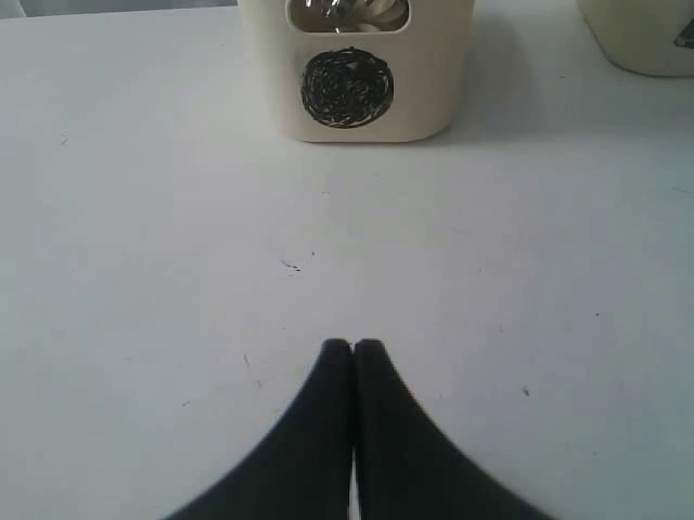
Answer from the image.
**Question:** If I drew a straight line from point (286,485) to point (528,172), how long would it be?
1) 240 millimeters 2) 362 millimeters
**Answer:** 2)

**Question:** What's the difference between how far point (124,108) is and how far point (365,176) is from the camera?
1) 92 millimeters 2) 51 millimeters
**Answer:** 1)

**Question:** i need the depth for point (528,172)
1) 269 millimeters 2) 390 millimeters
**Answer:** 2)

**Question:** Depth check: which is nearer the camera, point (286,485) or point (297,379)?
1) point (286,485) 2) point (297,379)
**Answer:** 1)

